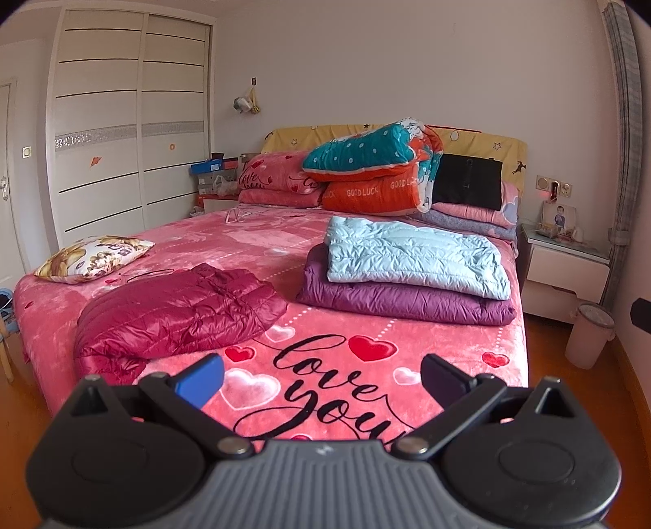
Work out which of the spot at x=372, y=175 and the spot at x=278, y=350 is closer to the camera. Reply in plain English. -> Should be the spot at x=278, y=350.
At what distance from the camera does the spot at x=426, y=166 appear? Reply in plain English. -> I'd estimate 1.45 m.
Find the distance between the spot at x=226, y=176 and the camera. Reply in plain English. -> I'd estimate 2.39 m.
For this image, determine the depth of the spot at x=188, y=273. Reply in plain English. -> Its depth is about 0.63 m.
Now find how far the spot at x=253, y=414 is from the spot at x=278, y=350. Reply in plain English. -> Just about 0.15 m.
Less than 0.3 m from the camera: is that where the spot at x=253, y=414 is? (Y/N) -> N
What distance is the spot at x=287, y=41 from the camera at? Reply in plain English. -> About 1.91 m.
